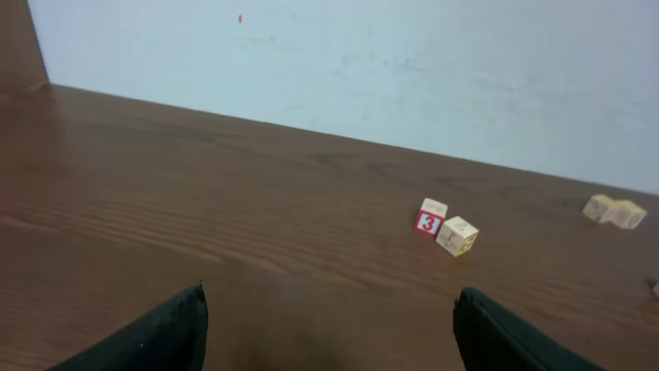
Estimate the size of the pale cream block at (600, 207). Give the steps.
True size ≈ 3.9 cm
Edge pixels: (593, 220), (607, 197)
Size in pixels = sqrt((607 - 593)^2 + (220 - 197)^2) = 27 px
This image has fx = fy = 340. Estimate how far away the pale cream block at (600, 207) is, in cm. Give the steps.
Distance = focal length * true size / size in pixels = 340 * 3.9 / 27 = 49.1 cm
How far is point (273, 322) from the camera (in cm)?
27.2
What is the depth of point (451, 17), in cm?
50.8
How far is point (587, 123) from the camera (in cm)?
57.1
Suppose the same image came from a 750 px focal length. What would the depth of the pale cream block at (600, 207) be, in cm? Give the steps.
Distance = focal length * true size / size in pixels = 750 * 3.9 / 27 = 108.3 cm
